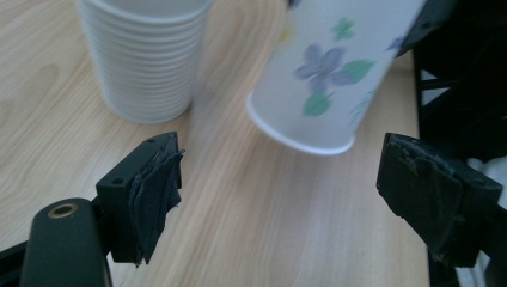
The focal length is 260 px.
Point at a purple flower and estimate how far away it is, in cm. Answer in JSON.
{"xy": [321, 66], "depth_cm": 12.4}
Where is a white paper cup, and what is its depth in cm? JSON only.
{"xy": [342, 37], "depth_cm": 11.6}
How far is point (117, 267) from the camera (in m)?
0.153
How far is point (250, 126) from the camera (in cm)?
23.4
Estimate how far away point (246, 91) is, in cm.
25.2
